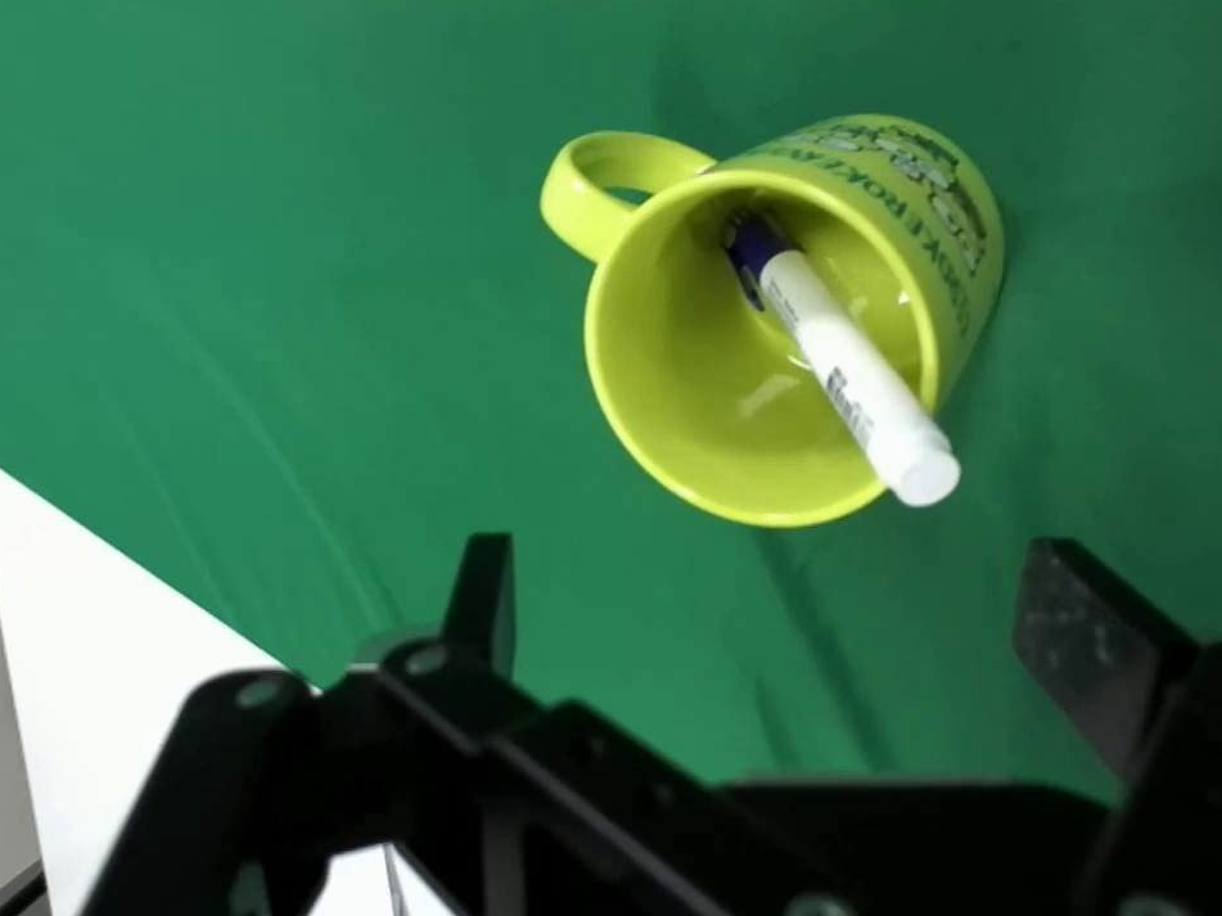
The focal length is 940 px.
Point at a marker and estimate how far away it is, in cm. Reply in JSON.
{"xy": [902, 442], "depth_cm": 18.6}
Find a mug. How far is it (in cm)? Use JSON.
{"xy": [874, 192], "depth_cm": 20.6}
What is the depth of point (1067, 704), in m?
0.146
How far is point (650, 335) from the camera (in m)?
0.256
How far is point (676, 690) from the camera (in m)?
0.402
